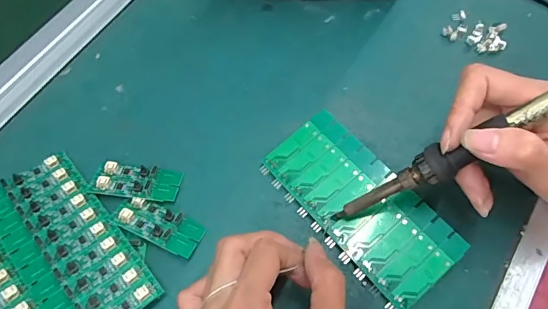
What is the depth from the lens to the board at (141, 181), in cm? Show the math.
Opposite edges: (95, 175), (180, 187)
Actual span across the view ≈ 6.2 cm
Apparent span = √((180 - 95)² + (187 - 175)²) = 86 px
Focal length ≈ 430 px
Distance from the camera = focal length × actual span / apparent span = 430 × 6.2 / 86 = 31.0 cm
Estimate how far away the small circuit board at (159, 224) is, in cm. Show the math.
Opposite edges: (120, 204), (198, 244)
Actual span across the view ≈ 6.0 cm
Apparent span = √((198 - 120)² + (244 - 204)²) = 88 px
Distance from the camera = focal length × actual span / apparent span = 430 × 6.0 / 88 = 29.3 cm
